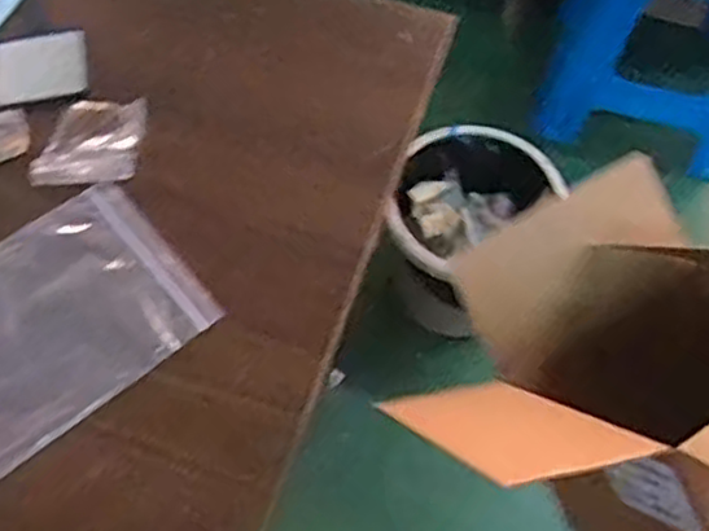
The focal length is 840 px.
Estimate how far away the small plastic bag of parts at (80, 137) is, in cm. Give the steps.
Opposite edges: (31, 161), (138, 160)
Real size ≈ 9.5 cm
Size in the image = sqrt((138 - 31)^2 + (161 - 160)^2) = 107 px
Distance from the camera = focal length * real size / size in the image = 840 * 9.5 / 107 = 74.6 cm
